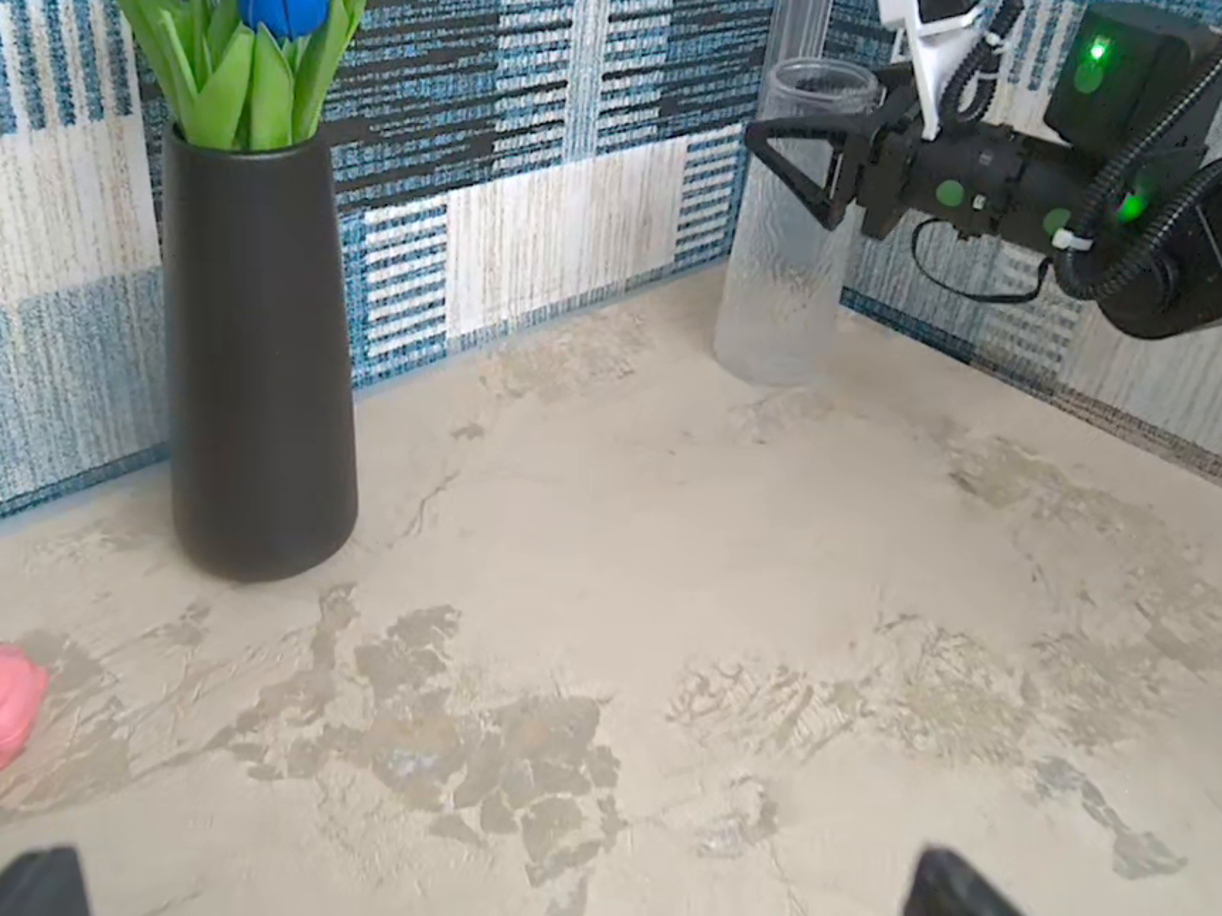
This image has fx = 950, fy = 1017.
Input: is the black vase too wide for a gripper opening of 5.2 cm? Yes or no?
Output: Yes
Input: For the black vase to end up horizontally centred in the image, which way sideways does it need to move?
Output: right
